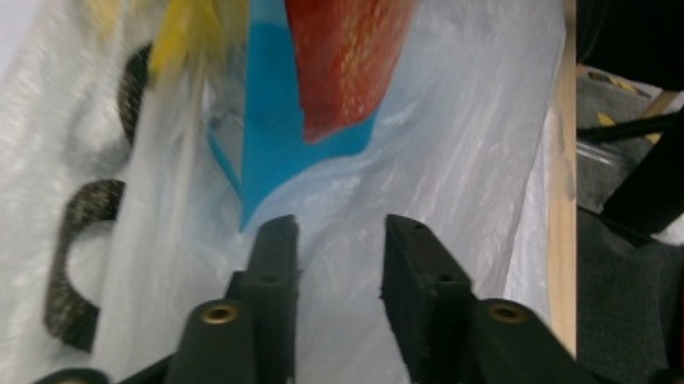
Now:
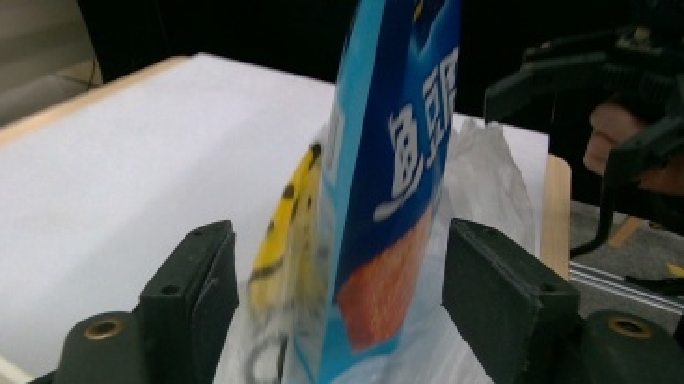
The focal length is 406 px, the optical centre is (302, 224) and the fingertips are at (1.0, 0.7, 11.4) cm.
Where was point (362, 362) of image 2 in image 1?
[316, 166]
